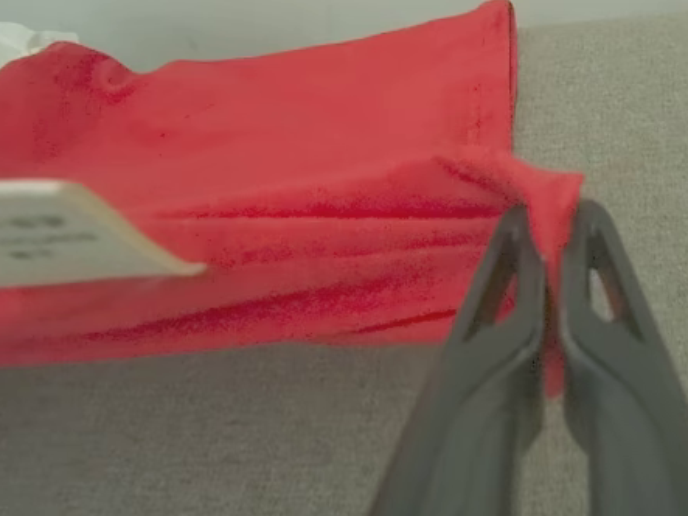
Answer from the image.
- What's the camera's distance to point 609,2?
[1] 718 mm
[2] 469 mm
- 2
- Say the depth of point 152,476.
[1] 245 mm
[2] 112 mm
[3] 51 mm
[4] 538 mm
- 1
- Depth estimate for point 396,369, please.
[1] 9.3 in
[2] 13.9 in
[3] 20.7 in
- 1
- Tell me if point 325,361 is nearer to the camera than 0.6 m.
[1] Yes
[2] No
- 1
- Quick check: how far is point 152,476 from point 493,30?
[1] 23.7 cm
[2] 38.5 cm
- 1
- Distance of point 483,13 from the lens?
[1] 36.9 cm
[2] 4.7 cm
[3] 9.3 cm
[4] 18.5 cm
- 1
